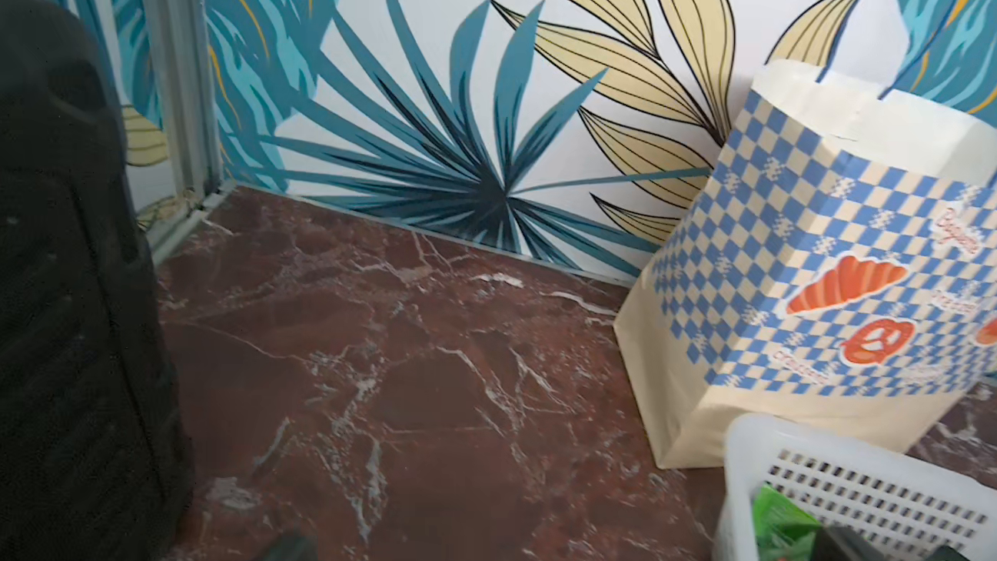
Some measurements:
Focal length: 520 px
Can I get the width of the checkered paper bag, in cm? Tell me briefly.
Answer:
Just about 40.0 centimeters.
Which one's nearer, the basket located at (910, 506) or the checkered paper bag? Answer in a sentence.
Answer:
The checkered paper bag is closer to the camera.
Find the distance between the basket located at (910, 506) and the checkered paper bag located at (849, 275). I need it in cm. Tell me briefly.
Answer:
Best guess: 18.1 centimeters.
